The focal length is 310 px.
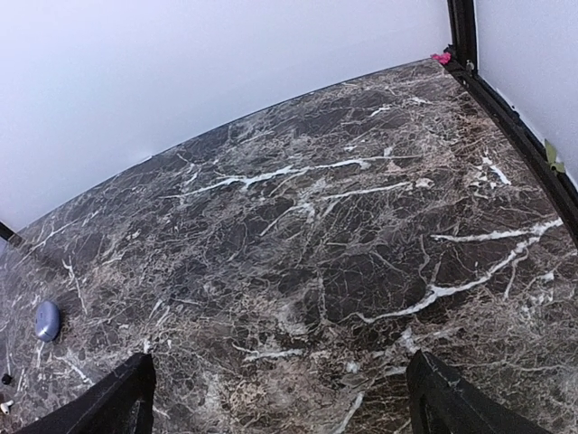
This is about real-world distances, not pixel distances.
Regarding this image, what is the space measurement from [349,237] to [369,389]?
0.408ft

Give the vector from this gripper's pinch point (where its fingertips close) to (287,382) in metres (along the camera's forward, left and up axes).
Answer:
(0.108, -0.005, -0.067)

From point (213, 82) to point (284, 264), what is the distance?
30.9cm

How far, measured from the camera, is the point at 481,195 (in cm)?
22.4

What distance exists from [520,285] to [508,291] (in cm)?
1.1

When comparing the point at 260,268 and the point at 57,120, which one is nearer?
the point at 260,268

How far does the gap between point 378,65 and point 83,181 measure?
0.604 meters

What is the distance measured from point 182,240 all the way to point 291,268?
0.462ft

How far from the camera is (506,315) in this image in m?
0.166

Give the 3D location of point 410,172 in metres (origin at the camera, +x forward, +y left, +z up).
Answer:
(0.269, -0.121, 0.042)

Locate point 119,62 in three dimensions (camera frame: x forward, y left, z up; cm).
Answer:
(38.6, 24.4, 23.5)

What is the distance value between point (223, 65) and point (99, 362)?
0.418 meters

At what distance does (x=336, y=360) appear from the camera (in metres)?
0.199

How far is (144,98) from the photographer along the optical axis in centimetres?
43.8

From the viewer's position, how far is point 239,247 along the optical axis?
0.297 meters

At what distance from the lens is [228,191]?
1.160ft

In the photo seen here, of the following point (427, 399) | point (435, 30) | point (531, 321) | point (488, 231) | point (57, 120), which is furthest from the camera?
point (57, 120)

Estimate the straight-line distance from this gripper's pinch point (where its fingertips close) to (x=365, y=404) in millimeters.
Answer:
119

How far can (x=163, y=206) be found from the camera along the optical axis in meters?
0.392

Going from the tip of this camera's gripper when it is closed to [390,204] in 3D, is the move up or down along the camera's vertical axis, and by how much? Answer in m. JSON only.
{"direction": "up", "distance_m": 0.063}

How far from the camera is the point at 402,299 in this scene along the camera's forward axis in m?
0.206

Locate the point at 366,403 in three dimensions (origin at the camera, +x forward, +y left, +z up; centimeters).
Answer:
(17.3, -5.6, -12.2)

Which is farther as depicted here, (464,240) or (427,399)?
(464,240)

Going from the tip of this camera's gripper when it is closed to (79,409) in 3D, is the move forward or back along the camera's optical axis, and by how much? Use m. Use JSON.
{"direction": "back", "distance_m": 0.037}

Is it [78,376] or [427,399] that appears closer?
[427,399]

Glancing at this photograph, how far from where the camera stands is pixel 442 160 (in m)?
0.262

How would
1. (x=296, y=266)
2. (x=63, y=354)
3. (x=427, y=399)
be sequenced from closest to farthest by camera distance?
(x=427, y=399) → (x=296, y=266) → (x=63, y=354)
